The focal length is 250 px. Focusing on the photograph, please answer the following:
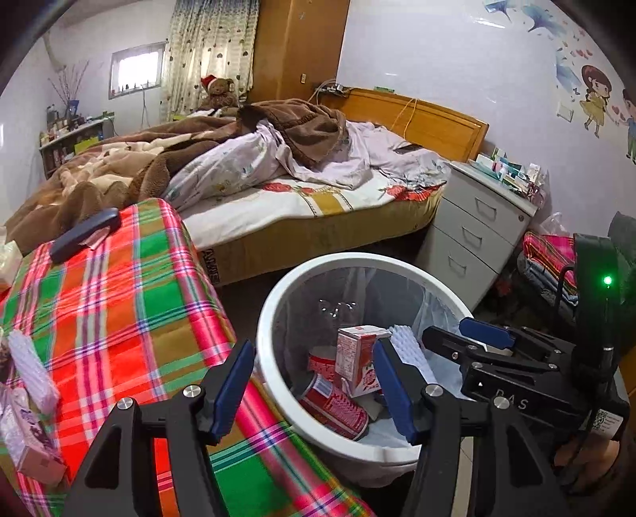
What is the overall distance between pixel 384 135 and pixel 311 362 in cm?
132.1

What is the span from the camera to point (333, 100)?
64.62 inches

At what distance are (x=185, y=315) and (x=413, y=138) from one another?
58.88 inches

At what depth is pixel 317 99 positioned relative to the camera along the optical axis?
163.8 cm

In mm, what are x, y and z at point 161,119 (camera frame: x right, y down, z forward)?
(-1505, -1566, 1648)

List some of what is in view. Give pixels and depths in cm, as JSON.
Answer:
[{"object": "plaid cloth", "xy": [131, 286], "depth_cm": 22.1}]

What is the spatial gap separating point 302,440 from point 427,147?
146.7 centimetres

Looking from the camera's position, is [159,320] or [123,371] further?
[159,320]

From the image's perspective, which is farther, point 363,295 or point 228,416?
point 363,295

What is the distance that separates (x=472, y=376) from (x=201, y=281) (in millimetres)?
264

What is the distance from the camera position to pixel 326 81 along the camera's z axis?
5.132 feet

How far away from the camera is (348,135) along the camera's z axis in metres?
0.961

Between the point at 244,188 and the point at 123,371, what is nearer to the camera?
the point at 123,371

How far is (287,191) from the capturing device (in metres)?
0.698

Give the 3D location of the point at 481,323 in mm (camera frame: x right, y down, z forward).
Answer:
(151, 40, 182)

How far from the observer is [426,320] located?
301 millimetres

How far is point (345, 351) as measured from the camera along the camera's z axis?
0.817ft

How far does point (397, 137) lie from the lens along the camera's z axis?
112.6cm
